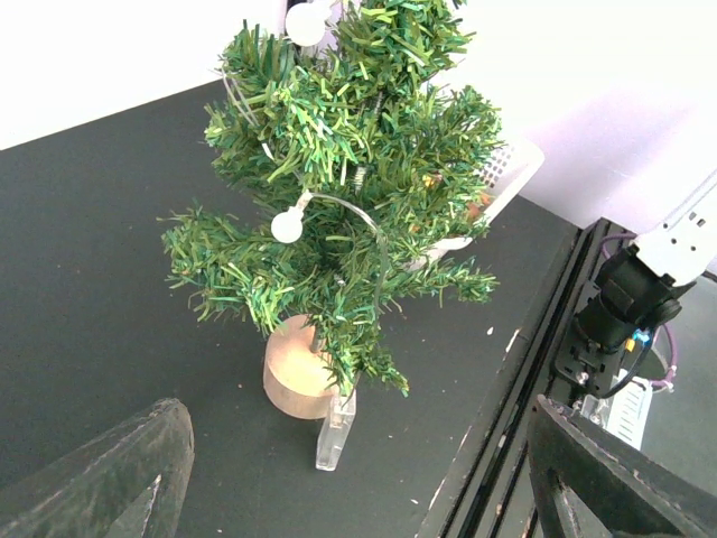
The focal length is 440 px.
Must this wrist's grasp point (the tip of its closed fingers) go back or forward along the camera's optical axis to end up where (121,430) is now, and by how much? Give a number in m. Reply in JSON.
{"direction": "back", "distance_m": 0.020}

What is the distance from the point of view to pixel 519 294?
62.2 centimetres

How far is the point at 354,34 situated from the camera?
194 millimetres

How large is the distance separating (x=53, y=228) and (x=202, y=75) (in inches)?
17.52

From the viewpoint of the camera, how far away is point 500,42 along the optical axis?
74.2 cm

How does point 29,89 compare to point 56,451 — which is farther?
point 29,89

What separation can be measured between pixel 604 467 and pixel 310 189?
17.8cm

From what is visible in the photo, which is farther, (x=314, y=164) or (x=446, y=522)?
(x=446, y=522)

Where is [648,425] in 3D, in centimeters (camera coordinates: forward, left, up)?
(51.6, -34.2, -18.1)

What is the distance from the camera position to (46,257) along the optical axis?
0.49 metres

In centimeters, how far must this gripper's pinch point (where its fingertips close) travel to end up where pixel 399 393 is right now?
39.3

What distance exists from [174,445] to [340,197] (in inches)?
6.61

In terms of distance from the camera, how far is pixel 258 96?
22.2 cm

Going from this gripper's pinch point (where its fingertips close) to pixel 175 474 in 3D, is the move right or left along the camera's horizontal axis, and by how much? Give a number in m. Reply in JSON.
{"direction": "left", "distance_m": 0.038}

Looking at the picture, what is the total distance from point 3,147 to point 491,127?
666mm

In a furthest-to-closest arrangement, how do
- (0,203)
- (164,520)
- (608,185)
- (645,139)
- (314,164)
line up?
(608,185)
(645,139)
(0,203)
(314,164)
(164,520)

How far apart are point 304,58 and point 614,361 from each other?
0.55 metres

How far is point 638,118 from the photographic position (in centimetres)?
69.2

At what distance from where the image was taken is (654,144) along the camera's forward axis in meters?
0.70

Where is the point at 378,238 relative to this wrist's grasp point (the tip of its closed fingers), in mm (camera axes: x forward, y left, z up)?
(128, -9, 50)

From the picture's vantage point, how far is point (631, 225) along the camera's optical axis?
79.2cm

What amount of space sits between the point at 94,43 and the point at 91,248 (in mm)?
331

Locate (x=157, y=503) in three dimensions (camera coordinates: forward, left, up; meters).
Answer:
(0.082, 0.038, -0.043)

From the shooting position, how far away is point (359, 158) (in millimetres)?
235

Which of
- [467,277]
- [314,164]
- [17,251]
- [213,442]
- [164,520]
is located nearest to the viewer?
[164,520]

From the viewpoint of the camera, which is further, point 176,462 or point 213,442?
point 213,442

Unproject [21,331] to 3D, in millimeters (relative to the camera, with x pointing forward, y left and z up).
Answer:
(429, 333, -58)
